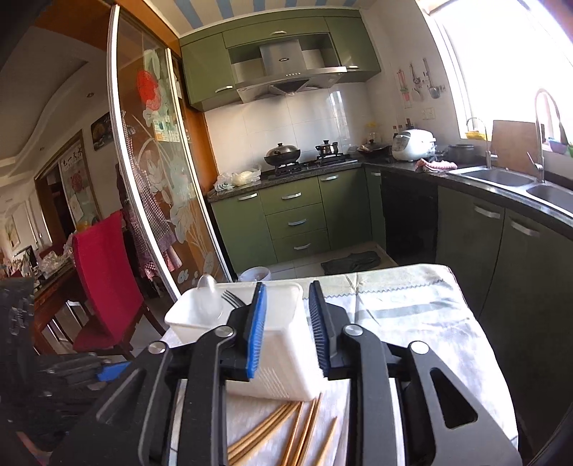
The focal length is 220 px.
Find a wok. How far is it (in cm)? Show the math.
Location: (283, 154)
Edge pixels: (264, 160), (299, 149)
Size in pixels = √((299 − 264)² + (160 − 149)²) = 37 px
Real size ≈ 30.7 cm
Depth = focal length × real size ÷ size in pixels = 220 × 30.7 ÷ 37 = 182.5 cm
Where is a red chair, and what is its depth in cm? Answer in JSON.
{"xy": [104, 272], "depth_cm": 78.6}
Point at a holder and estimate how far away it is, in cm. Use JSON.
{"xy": [283, 355], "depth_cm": 17.2}
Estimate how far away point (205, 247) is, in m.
1.501
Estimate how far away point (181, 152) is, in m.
1.358
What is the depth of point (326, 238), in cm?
184.9
